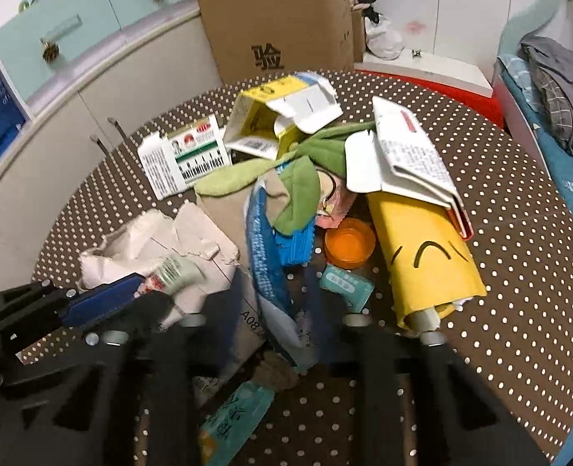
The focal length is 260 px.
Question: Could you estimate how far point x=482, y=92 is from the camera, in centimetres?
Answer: 76.5 cm

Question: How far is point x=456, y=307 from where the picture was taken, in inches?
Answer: 4.8 in

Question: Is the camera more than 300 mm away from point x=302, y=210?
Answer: No

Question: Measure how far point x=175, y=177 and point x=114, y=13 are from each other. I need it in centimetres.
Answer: 74.3 cm

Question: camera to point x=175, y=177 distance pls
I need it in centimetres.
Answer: 19.5 cm

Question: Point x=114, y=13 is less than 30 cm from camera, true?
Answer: No

